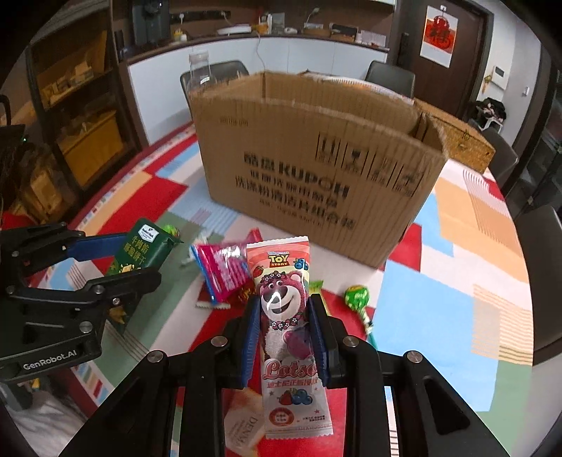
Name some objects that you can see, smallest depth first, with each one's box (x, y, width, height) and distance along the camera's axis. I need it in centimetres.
1. cardboard box: [190, 72, 257, 196], 15.2 cm
2. green lollipop: [344, 285, 33, 63], 18.8 cm
3. pink candy package: [190, 228, 72, 75], 18.9 cm
4. green lollipop: [161, 224, 19, 14], 22.7 cm
5. clear bottle: [188, 51, 29, 41], 30.2 cm
6. black chair: [180, 60, 69, 45], 72.3 cm
7. black chair: [365, 61, 50, 37], 109.3 cm

